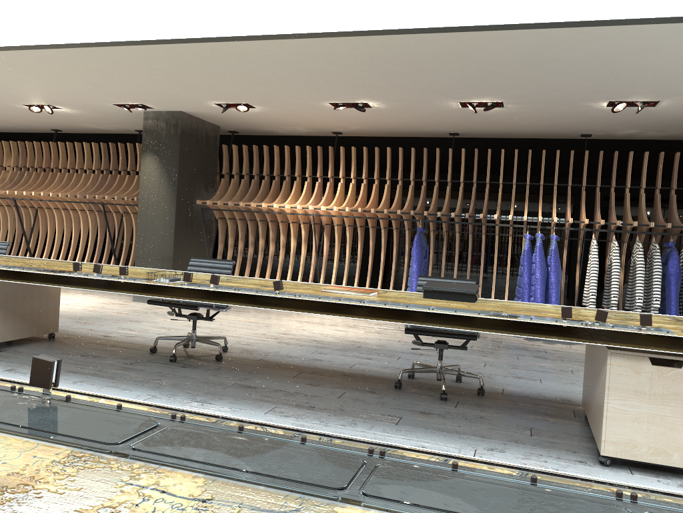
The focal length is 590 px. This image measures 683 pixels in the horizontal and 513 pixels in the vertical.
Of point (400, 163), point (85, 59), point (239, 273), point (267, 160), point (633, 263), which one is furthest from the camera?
point (239, 273)

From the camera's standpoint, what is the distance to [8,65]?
6.47 metres

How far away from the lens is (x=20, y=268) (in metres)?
4.33

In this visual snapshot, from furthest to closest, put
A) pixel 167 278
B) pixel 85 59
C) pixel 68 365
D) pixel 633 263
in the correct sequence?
pixel 633 263, pixel 85 59, pixel 68 365, pixel 167 278

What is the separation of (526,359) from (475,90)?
113 inches

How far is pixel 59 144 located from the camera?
10.6 metres

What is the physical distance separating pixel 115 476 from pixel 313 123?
26.6ft

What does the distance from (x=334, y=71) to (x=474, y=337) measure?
121 inches

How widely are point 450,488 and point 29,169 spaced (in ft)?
80.3

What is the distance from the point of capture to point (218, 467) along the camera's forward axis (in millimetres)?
960

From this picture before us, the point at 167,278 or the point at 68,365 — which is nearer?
the point at 167,278

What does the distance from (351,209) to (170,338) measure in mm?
3799

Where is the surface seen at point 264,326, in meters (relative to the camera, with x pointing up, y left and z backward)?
(-0.97, 0.93, -7.15)

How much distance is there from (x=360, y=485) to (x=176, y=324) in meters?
6.25

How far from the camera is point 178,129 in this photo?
27.7 ft

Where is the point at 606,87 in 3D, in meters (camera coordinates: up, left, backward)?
(1.57, -2.62, -5.85)

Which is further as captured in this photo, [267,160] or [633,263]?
[267,160]

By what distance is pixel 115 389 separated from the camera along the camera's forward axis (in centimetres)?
405

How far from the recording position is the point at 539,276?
7.21 m

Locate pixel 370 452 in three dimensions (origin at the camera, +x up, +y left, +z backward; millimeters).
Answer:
(-371, -52, -1064)

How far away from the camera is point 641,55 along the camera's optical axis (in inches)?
190

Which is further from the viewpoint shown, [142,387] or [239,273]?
[239,273]

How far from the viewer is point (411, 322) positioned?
343cm
